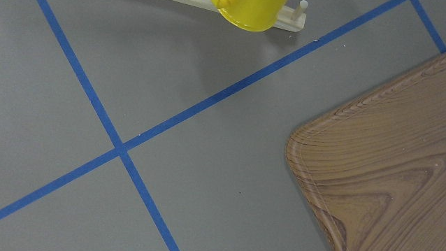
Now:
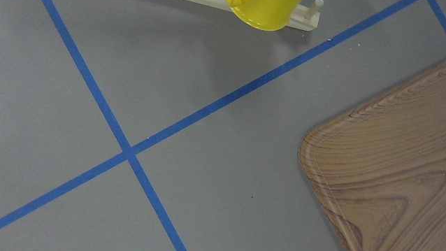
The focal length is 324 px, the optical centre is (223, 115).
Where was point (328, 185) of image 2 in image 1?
[313, 181]
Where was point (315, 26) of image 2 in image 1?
[302, 27]
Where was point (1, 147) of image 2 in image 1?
out of view
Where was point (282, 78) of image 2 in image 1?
[270, 78]
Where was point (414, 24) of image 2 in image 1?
[399, 26]
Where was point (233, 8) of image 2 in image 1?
[220, 10]
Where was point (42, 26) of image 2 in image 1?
[37, 26]
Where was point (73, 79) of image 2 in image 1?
[67, 77]
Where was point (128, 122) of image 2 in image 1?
[121, 119]
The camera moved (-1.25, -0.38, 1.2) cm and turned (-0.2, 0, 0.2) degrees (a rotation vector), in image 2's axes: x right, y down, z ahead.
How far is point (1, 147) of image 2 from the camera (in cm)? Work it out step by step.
In image 1: out of view, so can't triangulate
Depth by eye ≈ 35.7 cm
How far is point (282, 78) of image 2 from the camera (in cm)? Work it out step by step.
In image 1: (270, 78)
Lens distortion: small
Corrected for the turn = (270, 78) rotated by (0.2, 0, -0.2) degrees = (270, 77)
Parallax in x = 270 - 282 = -12 px
Pixels from centre = 270 - 223 = 47 px
Depth = (focal length · move right - pixels from centre · move ahead) / parallax = (324 · (-1.25) - 47 · 1.2) / (-12) = (-405 - 56.4) / (-12) = -461.4 / (-12) = 38.4 cm
